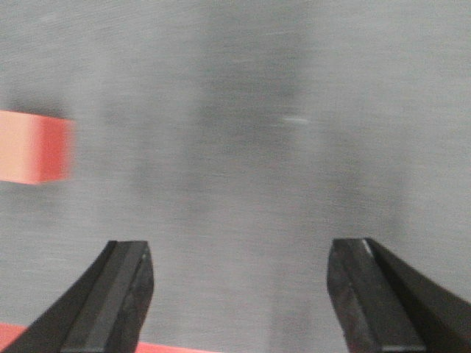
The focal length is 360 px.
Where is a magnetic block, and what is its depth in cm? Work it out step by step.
Location: (34, 141)
Edge pixels: (31, 183), (36, 115)
Span in the image = √((36 - 31)² + (183 - 115)²) = 68 px
Physical span ≈ 3.5 cm
Distance = focal length × physical span / span in the image = 360 × 3.5 / 68 = 18.5 cm
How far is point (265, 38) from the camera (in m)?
0.21
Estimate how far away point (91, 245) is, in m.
0.22
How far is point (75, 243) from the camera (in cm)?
21.7
